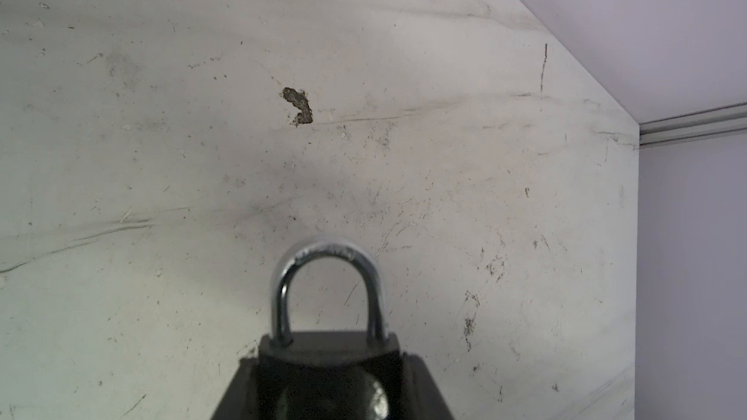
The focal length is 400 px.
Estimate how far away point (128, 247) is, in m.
0.24
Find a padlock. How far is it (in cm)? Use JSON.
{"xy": [329, 374], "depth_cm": 8.4}
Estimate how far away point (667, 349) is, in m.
0.57
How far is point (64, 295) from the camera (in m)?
0.22
